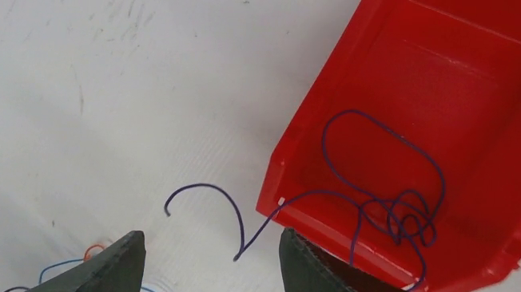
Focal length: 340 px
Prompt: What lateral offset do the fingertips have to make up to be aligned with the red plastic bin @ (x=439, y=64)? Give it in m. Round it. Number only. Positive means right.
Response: 0.14

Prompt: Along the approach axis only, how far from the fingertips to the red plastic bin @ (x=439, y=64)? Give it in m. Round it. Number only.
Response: 0.11

